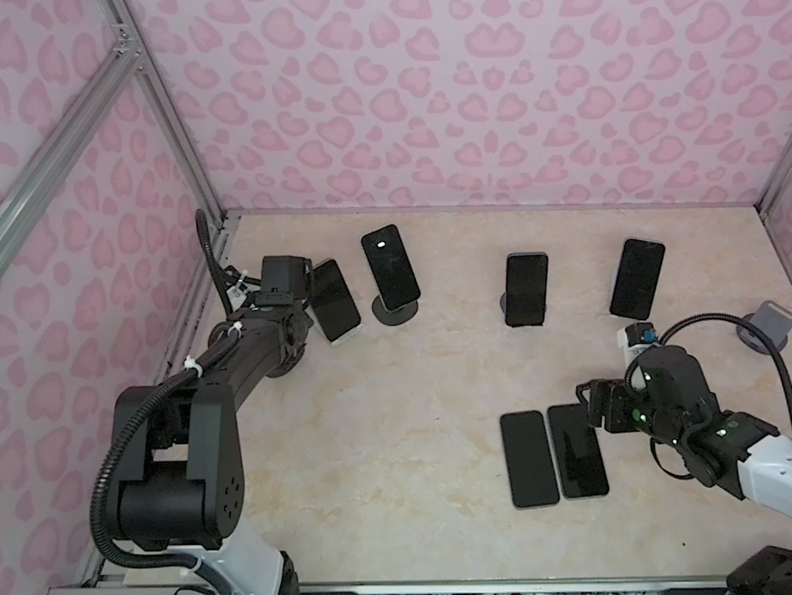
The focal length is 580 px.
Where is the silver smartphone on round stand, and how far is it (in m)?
(384, 250), 0.974 m
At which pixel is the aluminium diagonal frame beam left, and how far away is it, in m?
(118, 66), 0.881 m
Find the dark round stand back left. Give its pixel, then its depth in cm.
(397, 317), 104.4 cm
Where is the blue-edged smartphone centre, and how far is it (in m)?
(527, 273), 0.976 m
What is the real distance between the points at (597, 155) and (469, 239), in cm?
31.3
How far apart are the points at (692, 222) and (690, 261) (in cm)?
10.3
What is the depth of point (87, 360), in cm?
86.0
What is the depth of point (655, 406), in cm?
69.2
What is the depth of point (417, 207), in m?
1.26
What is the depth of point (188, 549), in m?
0.50
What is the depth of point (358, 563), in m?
0.80
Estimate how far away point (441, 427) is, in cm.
92.5
